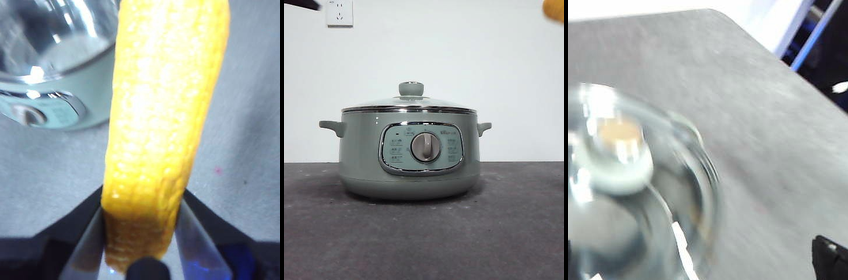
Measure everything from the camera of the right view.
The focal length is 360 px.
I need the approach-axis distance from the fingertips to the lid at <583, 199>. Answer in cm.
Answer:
about 24.0 cm
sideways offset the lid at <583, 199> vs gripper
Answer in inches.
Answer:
left: 4.6 in
